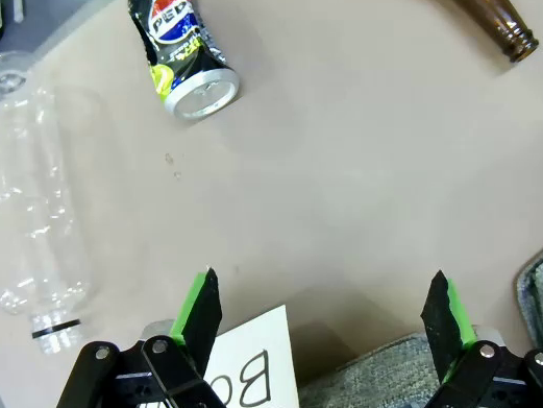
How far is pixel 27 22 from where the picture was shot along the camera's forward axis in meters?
1.107

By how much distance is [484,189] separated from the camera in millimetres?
219

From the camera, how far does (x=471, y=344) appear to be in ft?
0.300

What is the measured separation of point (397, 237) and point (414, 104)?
8.8 cm

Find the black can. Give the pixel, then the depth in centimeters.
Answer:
(179, 40), 22.0 centimeters

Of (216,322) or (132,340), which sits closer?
(216,322)

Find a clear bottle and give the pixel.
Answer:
(23,196)

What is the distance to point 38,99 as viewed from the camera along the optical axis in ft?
0.995

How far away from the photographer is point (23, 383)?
0.295 meters

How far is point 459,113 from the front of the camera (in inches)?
8.86

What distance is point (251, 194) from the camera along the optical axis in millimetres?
252

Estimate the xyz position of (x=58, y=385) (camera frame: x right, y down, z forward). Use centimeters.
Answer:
(-19.8, 16.8, 28.3)

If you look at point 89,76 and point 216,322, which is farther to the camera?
point 89,76

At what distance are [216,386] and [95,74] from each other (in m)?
0.261

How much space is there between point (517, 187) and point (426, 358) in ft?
0.423

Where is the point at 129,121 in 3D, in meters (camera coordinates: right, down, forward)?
(-0.111, -0.063, 0.277)

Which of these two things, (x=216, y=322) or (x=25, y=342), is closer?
(x=216, y=322)

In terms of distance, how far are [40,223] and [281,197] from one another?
0.718ft

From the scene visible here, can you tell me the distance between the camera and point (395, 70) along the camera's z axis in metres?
0.236
